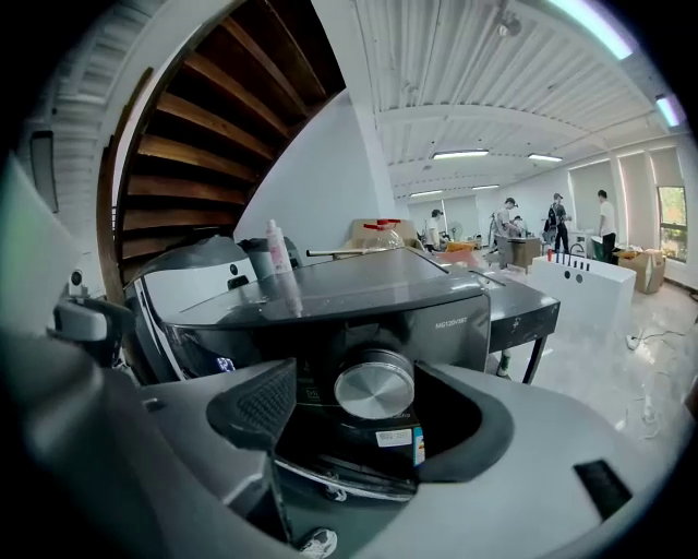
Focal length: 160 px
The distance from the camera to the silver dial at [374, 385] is 11 centimeters.
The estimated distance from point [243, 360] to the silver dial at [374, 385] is 14 centimeters.
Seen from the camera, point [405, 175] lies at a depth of 396 centimeters.
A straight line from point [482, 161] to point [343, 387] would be 546 centimeters long.
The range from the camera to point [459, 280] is 14 centimeters.
